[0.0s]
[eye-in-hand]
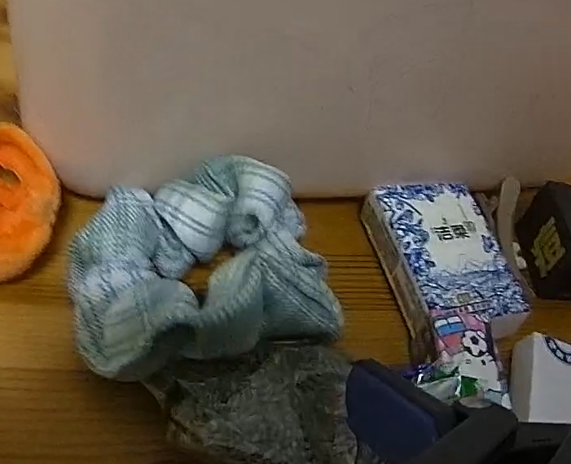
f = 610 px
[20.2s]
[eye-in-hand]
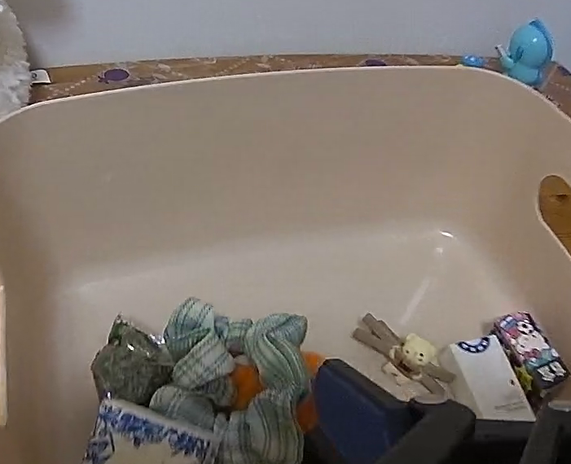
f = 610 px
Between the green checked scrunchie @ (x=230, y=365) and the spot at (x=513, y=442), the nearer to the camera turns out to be the spot at (x=513, y=442).
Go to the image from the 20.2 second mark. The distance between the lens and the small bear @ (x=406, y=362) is 12 inches.
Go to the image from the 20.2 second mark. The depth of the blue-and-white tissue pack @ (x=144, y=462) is 9 inches.
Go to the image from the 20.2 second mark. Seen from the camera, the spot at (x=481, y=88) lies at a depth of 13 inches.
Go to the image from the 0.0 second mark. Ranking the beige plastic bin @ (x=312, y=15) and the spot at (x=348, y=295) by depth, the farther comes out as the spot at (x=348, y=295).
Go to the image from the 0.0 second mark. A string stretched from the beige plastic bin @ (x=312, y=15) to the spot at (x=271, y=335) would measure 4 inches.
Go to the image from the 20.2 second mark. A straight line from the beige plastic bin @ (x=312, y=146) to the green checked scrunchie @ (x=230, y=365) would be 5 inches long.
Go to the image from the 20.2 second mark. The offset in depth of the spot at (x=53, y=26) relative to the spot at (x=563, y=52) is -7 inches.
